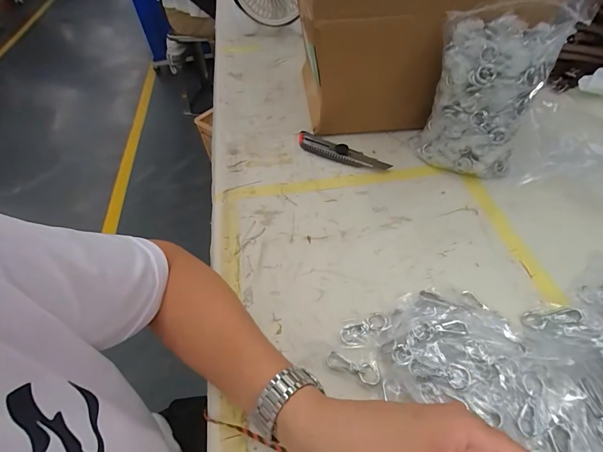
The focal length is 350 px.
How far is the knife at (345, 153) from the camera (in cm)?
59.1
